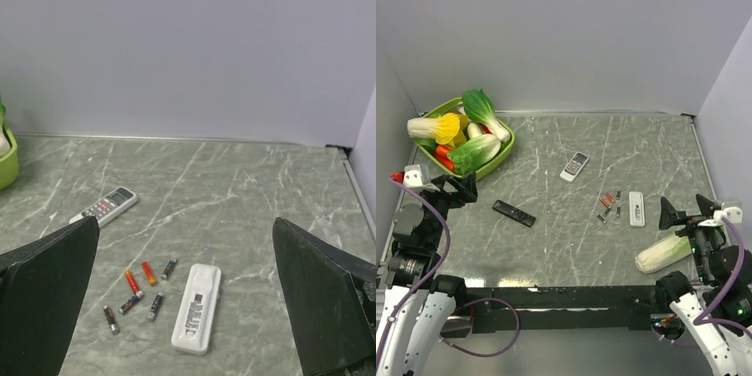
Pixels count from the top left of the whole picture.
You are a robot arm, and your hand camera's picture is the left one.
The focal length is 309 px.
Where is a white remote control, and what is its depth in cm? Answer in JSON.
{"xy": [196, 308], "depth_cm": 42.7}
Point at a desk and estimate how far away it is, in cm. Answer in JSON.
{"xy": [291, 180], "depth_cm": 66.5}
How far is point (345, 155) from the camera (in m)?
0.728
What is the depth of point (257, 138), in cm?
80.0
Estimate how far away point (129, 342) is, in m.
0.417
